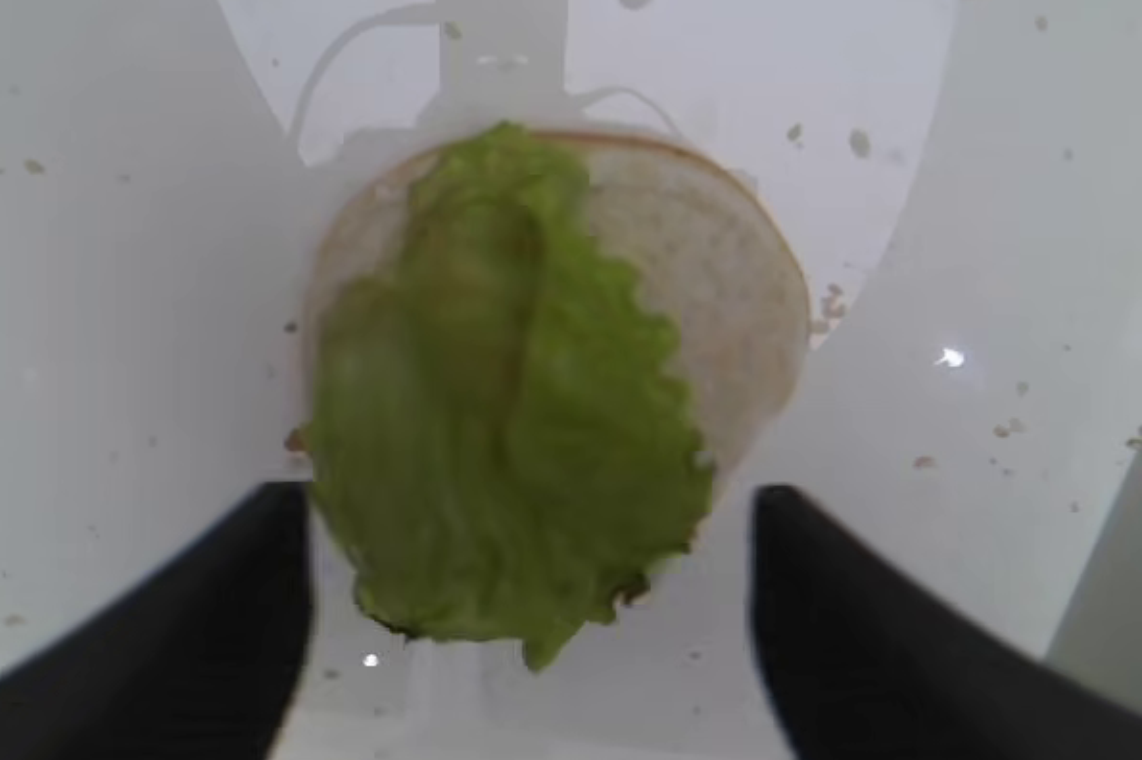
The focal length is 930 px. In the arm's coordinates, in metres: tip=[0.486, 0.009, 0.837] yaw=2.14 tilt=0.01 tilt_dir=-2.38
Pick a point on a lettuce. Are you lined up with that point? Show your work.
Lettuce: at (499, 425)
Where the gripper would land: (531, 507)
Offset right in the picture ≈ -0.004 m
Offset up in the picture ≈ 0.012 m
Picture right, in the arm's axes = (cos(yaw), sin(yaw)) = (cos(2.14), sin(2.14)) = (-0.539, 0.842)
Picture up, in the arm's axes = (-sin(yaw), cos(yaw)) = (-0.842, -0.539)
Move = offset right · picture right + offset up · picture up = -0.004 · (-0.539, 0.842) + 0.012 · (-0.842, -0.539) = (-0.008, -0.010) m
Target = tip + move = (0.486, 0.009) + (-0.008, -0.010) = (0.478, -0.001) m
Distance to move = √((-0.008)² + (-0.010)²) = 0.013 m
Lined up (within 0.02 m)? 0.013 < 0.02, so yes
